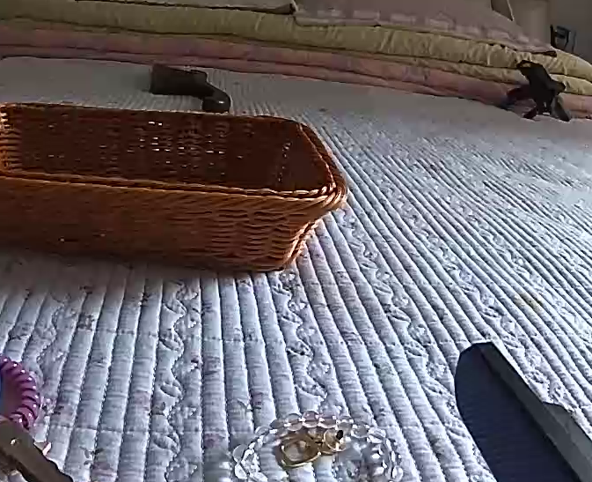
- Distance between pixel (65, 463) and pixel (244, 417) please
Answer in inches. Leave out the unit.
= 3.1
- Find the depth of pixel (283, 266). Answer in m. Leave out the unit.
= 0.357
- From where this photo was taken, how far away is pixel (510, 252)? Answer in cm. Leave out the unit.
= 43.2
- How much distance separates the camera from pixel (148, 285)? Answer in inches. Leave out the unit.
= 12.2
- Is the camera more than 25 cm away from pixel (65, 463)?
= No
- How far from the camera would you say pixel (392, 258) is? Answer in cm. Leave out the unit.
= 39.3
